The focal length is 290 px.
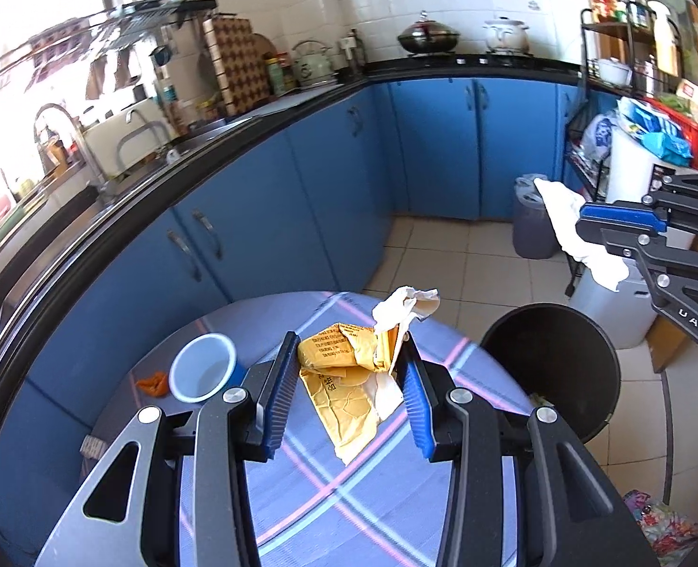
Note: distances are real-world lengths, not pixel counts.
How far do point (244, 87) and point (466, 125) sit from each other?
0.91 m

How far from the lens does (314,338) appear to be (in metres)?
0.11

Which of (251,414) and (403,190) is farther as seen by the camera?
(403,190)

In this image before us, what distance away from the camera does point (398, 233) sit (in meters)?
1.44

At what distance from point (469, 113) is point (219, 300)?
1.14 meters

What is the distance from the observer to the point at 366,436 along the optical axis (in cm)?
10.7

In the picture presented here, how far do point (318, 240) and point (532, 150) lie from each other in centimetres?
99.3

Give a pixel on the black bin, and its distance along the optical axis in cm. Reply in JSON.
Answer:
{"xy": [558, 371], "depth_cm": 40.1}

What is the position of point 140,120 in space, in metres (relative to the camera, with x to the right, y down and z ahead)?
(-0.640, -0.492, 0.624)

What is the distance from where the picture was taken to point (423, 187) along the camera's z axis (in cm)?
133.9

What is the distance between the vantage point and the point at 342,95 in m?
0.85

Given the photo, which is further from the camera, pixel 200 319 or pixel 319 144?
pixel 319 144

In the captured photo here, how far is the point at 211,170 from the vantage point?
47.2cm

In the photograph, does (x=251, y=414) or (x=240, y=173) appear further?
(x=240, y=173)

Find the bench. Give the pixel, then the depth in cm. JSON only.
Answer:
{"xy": [330, 504], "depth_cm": 19.5}

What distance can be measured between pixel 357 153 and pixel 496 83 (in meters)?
0.66

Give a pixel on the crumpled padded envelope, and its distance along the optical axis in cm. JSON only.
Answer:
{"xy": [344, 385], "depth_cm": 11.3}

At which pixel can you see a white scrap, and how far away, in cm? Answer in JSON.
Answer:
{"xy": [408, 307], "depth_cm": 9.4}

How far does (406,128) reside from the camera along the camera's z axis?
1.16 m

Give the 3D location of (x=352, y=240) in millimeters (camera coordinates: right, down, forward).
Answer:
(12, -154, 1038)

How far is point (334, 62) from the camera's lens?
1214 mm
